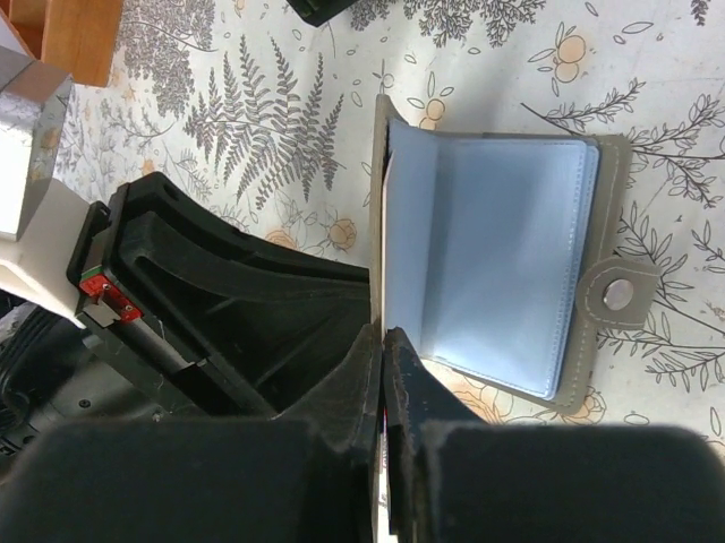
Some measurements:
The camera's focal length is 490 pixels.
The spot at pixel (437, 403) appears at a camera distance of 8.5 centimeters.
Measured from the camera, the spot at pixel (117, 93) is 42.4 centimeters away.
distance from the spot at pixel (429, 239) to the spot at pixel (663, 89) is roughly 9.9 centimeters
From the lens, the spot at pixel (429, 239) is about 20.8 centimeters away.
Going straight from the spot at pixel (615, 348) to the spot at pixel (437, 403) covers 12.0 centimeters.
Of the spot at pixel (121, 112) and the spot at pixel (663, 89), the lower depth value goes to the spot at pixel (663, 89).
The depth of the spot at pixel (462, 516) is 2.9 centimeters.
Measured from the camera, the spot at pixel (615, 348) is 17.4 centimeters away.
